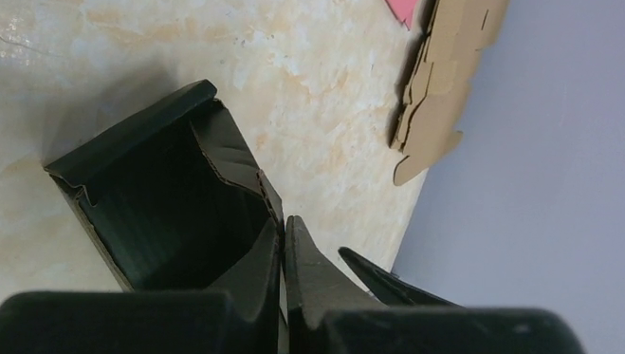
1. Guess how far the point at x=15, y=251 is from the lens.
6.6 in
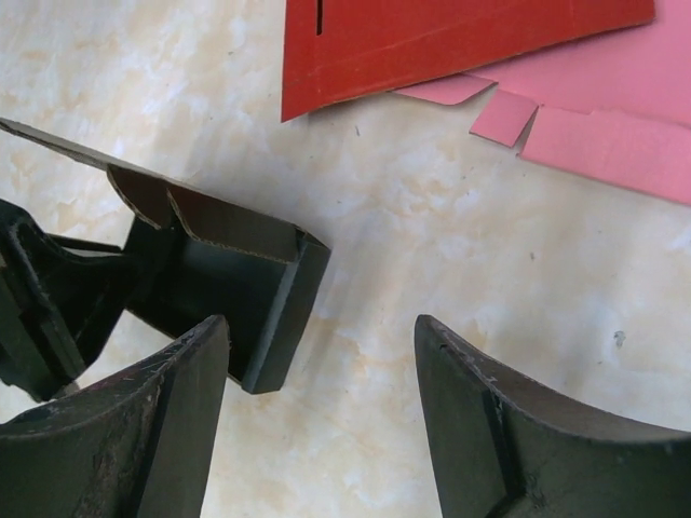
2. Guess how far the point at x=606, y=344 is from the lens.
7.0 in
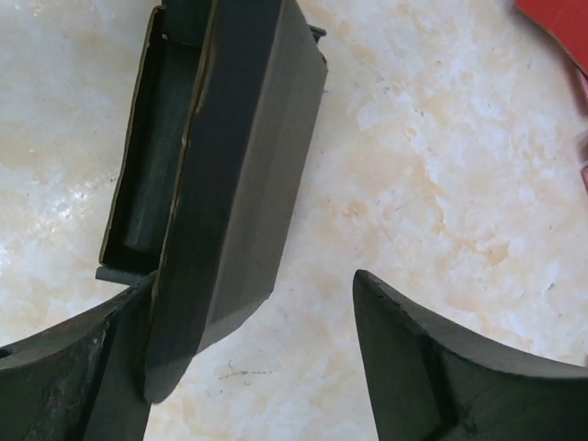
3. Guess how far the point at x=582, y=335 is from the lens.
12.4 in
